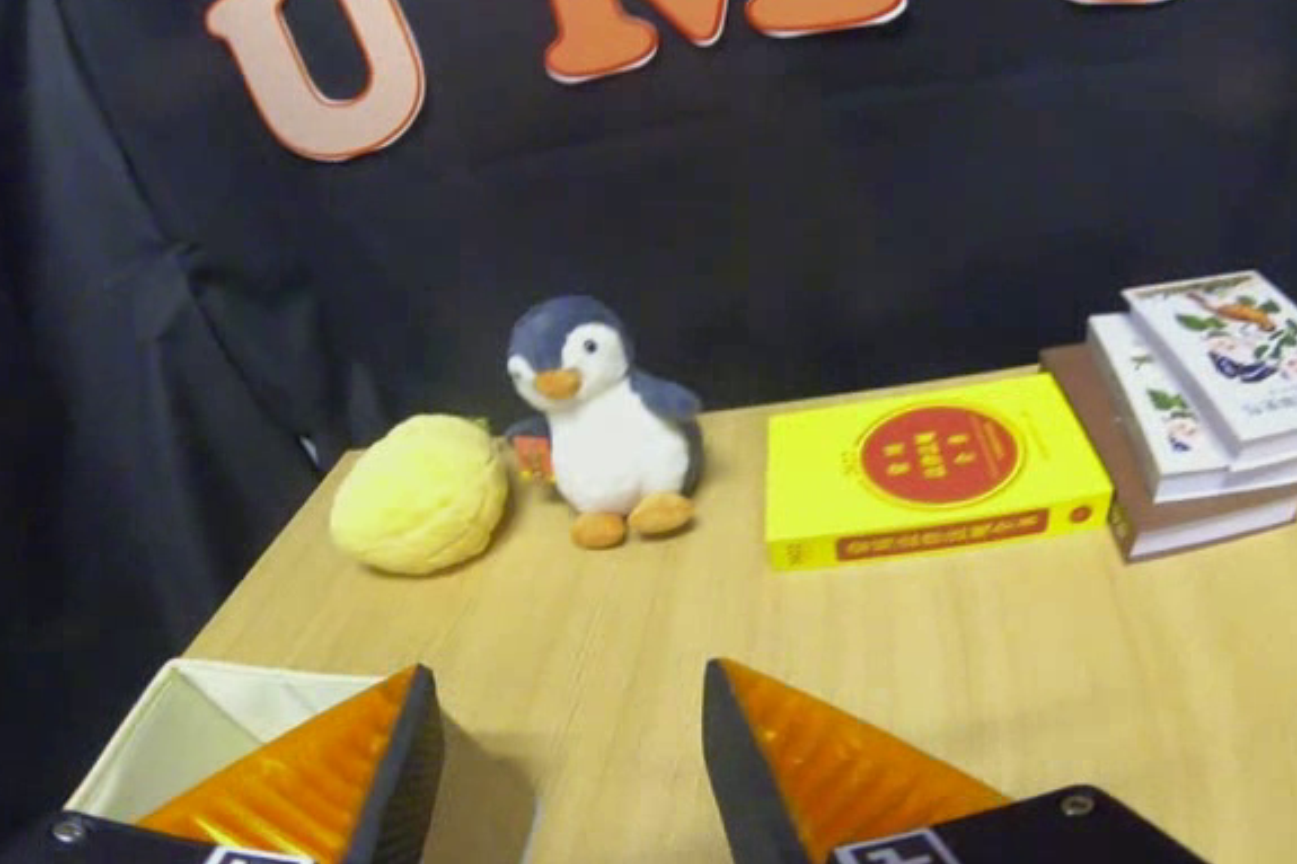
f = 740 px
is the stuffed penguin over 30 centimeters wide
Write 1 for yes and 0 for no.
0
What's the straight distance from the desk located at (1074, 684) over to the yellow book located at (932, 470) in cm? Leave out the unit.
22.7
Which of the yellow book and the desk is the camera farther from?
yellow book
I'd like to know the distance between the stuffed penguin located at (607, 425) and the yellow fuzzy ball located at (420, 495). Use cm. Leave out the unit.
17.2
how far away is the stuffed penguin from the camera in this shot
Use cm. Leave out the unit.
59.7
